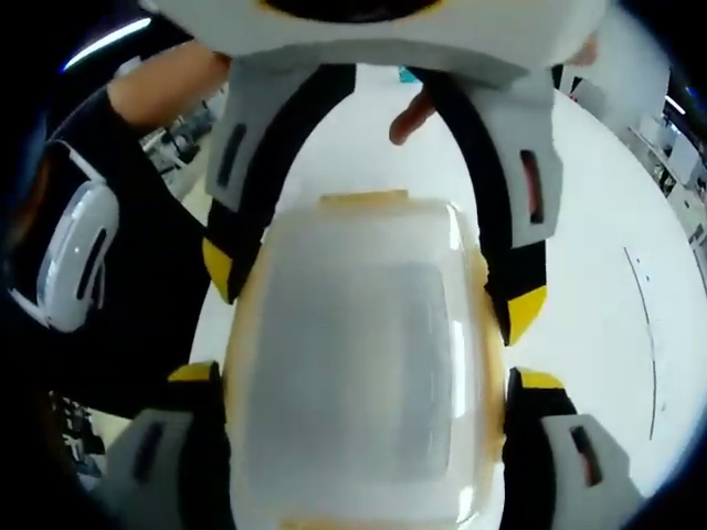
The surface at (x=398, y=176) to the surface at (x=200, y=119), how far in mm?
4343

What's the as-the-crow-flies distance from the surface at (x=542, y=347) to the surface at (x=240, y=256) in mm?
238

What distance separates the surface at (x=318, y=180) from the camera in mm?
303

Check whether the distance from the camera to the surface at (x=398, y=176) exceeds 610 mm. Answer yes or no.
no

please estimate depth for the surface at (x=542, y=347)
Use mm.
154

